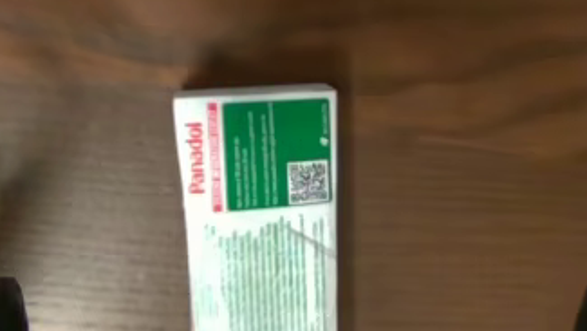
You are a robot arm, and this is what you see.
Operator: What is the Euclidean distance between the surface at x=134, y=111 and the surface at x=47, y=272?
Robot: 64 millimeters
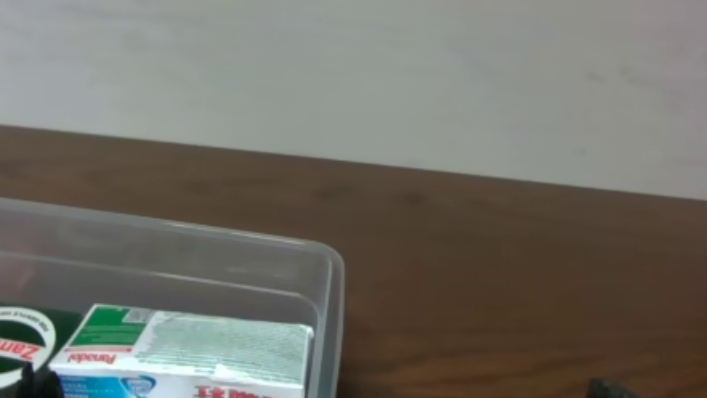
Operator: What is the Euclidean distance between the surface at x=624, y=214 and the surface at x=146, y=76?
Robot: 553 millimeters
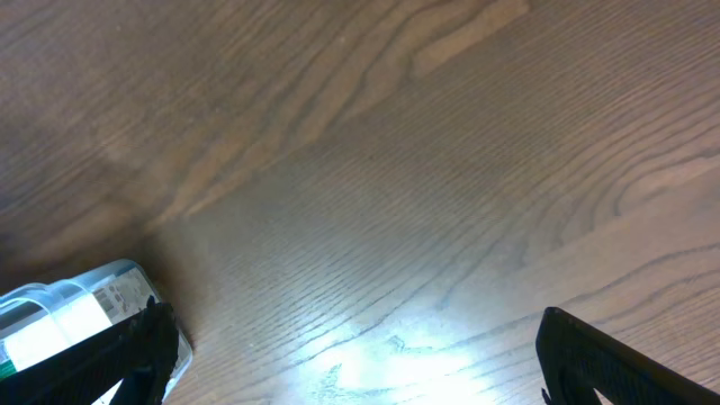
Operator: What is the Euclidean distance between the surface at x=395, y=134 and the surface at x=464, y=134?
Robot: 55 millimeters
